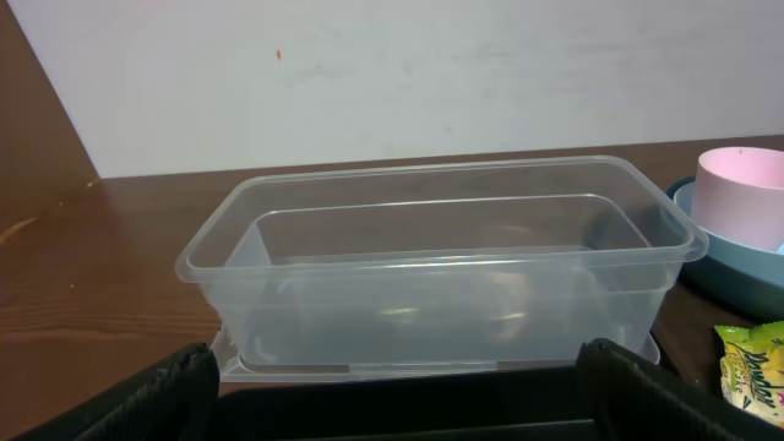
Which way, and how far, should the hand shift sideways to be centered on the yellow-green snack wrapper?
232 mm right
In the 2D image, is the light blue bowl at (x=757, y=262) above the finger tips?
yes
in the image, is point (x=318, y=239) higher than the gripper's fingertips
yes
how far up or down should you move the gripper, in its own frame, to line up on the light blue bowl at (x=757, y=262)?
80 mm down
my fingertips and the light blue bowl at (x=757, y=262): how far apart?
324 mm
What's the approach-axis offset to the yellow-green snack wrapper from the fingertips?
120 mm
